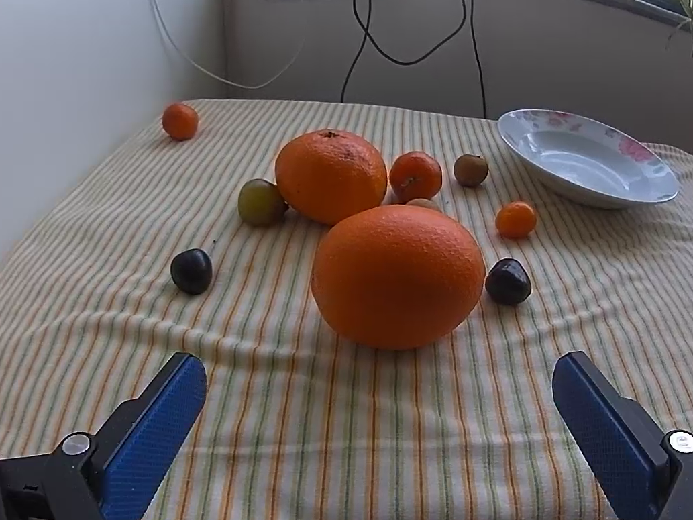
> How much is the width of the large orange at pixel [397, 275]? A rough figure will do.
Approximately 7 centimetres.
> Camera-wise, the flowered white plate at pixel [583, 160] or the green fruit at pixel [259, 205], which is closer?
The green fruit.
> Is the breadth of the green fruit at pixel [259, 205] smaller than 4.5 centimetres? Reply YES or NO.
YES.
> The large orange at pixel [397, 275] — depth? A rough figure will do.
Approximately 16 centimetres.
